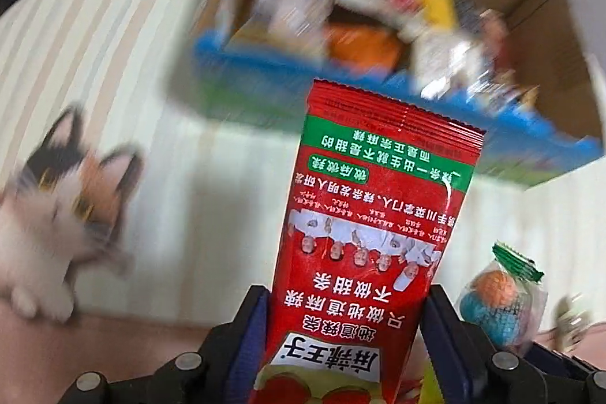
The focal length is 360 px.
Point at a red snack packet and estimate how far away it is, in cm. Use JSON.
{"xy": [369, 264], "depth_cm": 10.1}
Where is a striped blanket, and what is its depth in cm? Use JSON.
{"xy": [110, 85], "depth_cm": 23.4}
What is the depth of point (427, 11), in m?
0.305
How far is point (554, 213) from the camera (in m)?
0.335
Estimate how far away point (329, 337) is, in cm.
10.3
